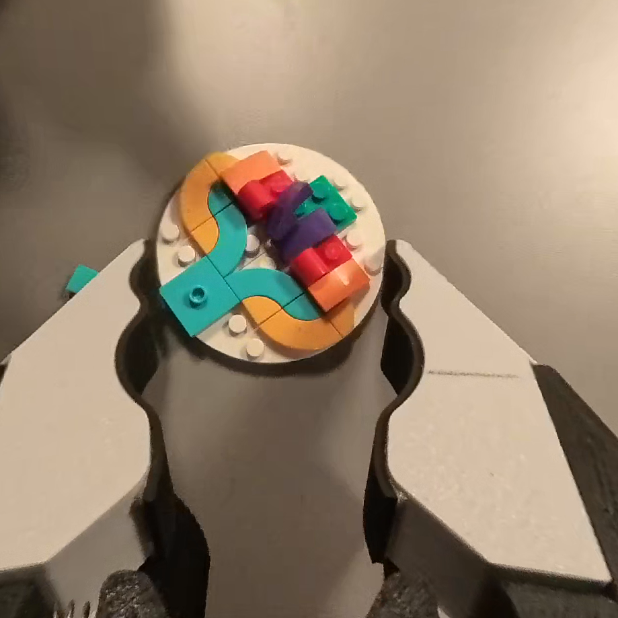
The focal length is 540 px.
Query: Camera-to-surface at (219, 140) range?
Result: 6.2 inches
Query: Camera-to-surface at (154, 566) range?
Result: 5.4 inches
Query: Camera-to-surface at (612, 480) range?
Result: 3.0 inches
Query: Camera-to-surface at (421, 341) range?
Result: 3.9 inches
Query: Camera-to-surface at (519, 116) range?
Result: 6.6 inches
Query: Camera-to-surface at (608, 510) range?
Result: 2.8 inches
